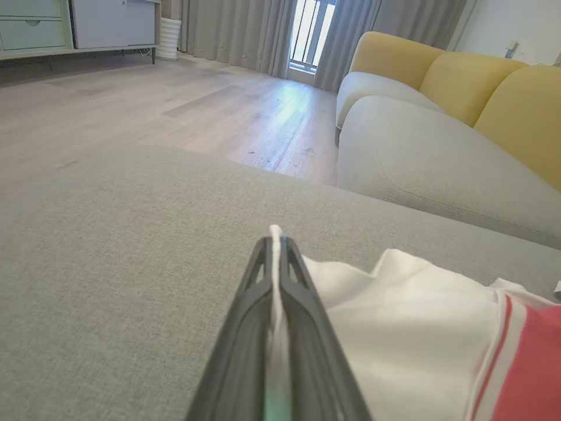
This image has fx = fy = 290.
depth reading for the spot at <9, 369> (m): 0.135
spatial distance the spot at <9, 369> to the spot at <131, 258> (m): 0.094
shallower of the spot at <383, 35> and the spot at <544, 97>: spot at <544, 97>
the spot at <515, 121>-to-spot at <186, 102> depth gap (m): 0.718
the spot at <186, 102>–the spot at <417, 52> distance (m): 1.860
